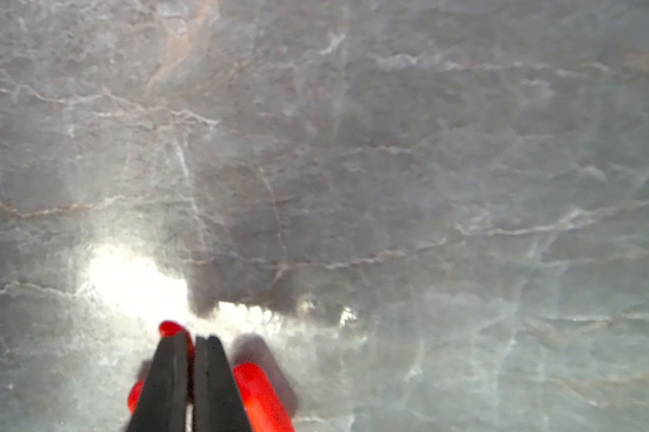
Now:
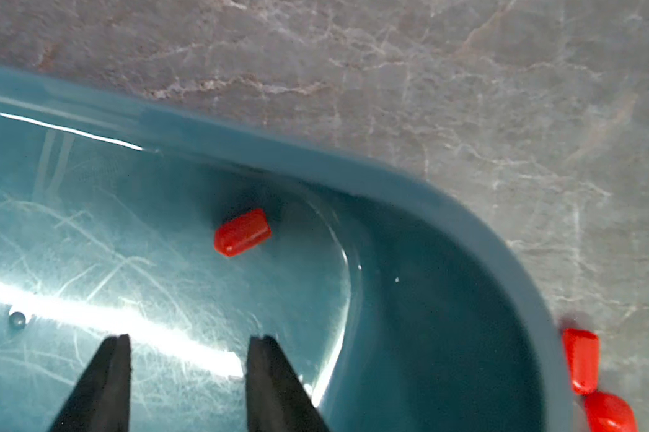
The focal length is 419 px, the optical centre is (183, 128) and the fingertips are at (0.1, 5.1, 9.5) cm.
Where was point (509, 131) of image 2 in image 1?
[68, 59]
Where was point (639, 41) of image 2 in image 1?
out of view
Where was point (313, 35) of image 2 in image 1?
out of view
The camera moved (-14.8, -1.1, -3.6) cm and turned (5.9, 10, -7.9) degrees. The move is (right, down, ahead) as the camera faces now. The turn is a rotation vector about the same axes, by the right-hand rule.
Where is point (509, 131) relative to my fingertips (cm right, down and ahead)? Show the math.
Same point in image 1: (68, 59)
Lens distortion: small
Without the rotation = (68, 59) rotated by (-5.9, -10, 7.9) degrees = (-5, 79)
Shift in x = -5 - 509 = -514 px
Pixels from centre = -5 - 183 = -188 px
Depth = (focal length * move right - pixels from centre * move ahead) / shift = (419 * (-14.8) - (-188) * (-3.6)) / (-514) = (-6201.2 - 676.8) / (-514) = -6878 / (-514) = 13.4 cm
Right of the camera = (x - centre x) * depth / focal length = (509 - 183) * 13.4 / 419 = 10.4 cm
Down from the camera = (y - centre y) * depth / focal length = (131 - 128) * 13.4 / 419 = 0.1 cm
From the fingertips = (right, down, depth) - fingertips = (10.4, 0.1, 13.4) - (0.1, 5.1, 9.5) = (10.3, -5.0, 3.9) cm
Is that point where the fingertips would close? no
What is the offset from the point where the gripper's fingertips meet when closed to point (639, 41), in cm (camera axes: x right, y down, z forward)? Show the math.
Same point in image 1: out of view, so can't triangulate
Estimated depth: about 13.0 cm
Right of the camera: about 14.2 cm
Down from the camera: about -2.5 cm
From the fingertips = (right, down, depth) - fingertips = (14.2, -2.5, 13.0) - (0.1, 5.1, 9.5) = (14.1, -7.6, 3.5) cm
Is that point where the fingertips would close? no
